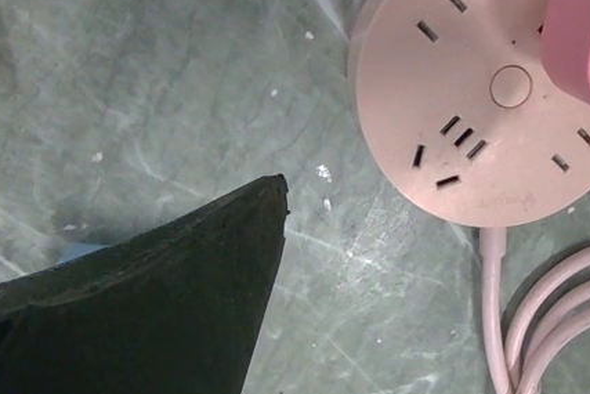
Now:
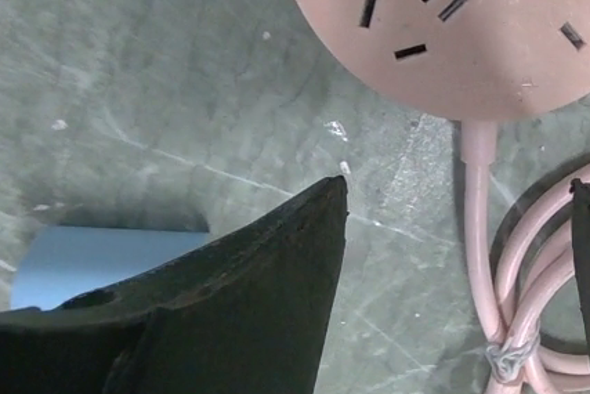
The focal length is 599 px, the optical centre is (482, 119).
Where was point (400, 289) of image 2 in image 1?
[365, 316]
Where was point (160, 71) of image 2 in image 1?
[186, 117]
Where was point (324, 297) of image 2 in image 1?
on the gripper
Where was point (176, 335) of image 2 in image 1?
on the gripper
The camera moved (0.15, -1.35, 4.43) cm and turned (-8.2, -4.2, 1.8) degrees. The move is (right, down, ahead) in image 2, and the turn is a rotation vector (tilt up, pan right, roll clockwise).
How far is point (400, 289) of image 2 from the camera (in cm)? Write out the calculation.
Match in image 1: (365, 316)
Lens distortion: small
Without the rotation = (365, 316) rotated by (8.2, 4.2, -1.8) degrees = (418, 226)
Shift in y = 226 - 289 = -63 px
Pixels from centre = 226 - 119 = 107 px
Depth = (focal length * move down - pixels from centre * move ahead) / shift = (599 * (-1.35) - 107 * 4.43) / (-63) = (-808.65 - 474.01) / (-63) = -1282.66 / (-63) = 20.4 cm
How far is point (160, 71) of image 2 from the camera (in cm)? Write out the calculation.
Match in image 1: (186, 117)
Lens distortion: small
Without the rotation = (186, 117) rotated by (8.2, 4.2, -1.8) degrees = (235, 41)
Shift in x = 235 - 160 = 75 px
Pixels from centre = 235 - 482 = -247 px
Depth = (focal length * move right - pixels from centre * move ahead) / shift = (599 * 0.15 - (-247) * 4.43) / 75 = (89.85 - (-1094.21)) / 75 = 1184.06 / 75 = 15.8 cm
